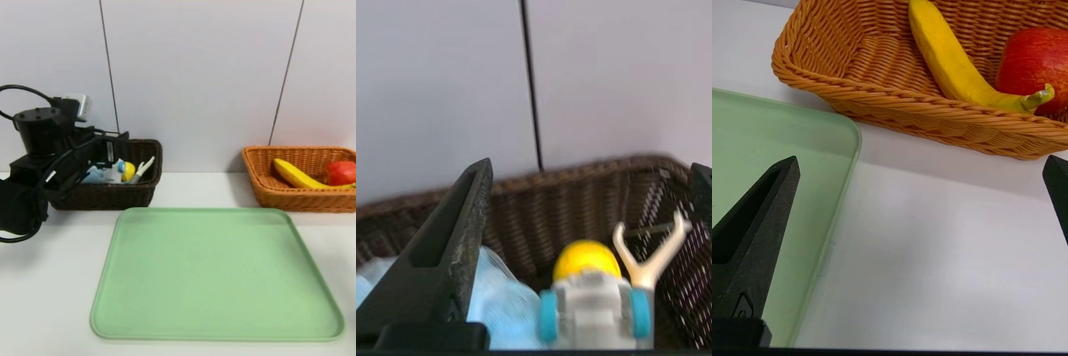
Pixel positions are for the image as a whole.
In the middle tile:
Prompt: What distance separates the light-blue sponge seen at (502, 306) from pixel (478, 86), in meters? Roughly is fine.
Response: 0.13m.

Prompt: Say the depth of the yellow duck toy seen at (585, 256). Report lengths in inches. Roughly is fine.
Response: 9in.

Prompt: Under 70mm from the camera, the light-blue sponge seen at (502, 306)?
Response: No.

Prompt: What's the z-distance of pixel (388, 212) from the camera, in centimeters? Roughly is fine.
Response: 23cm.

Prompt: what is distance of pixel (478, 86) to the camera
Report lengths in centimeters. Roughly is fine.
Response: 20cm.

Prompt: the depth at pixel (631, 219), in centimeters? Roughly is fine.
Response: 28cm.

